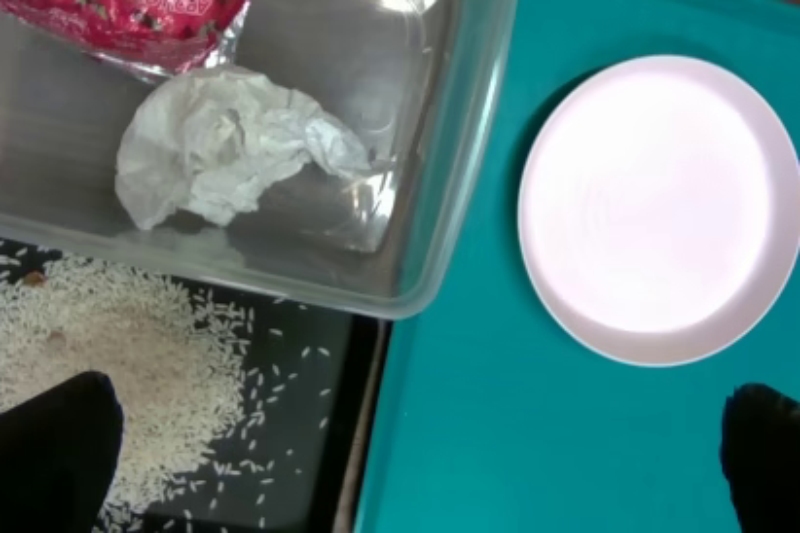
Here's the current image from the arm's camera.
How far should you strafe to line up with the red snack wrapper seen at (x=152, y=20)? Left 14.1 cm
What is the up/down distance the TCP must travel in the tool frame to align with the red snack wrapper? Up 0.5 cm
What's the along-axis gap between the gripper tips and the red snack wrapper? Approx. 25.9 cm
